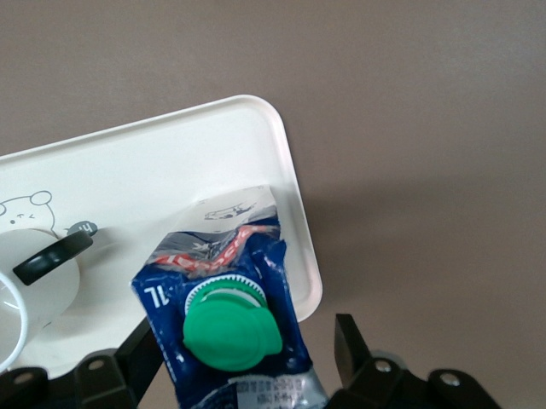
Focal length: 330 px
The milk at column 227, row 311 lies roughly 6 cm from the fingertips.
